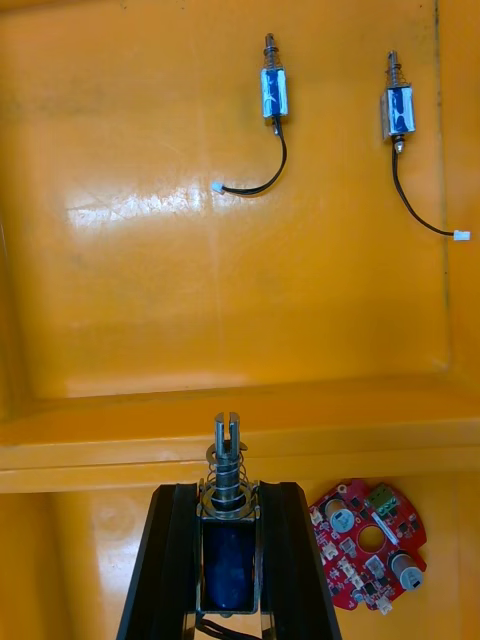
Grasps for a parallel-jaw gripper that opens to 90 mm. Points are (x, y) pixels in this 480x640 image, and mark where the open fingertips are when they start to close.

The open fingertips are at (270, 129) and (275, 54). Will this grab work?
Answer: No

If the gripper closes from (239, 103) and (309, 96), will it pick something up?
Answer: Yes

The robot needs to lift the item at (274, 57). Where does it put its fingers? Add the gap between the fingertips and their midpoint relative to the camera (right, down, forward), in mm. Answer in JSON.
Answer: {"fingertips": [[244, 91], [301, 86]], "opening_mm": 36, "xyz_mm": [27, -140, 247]}

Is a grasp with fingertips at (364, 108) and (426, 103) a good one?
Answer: Yes

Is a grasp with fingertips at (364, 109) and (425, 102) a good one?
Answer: Yes

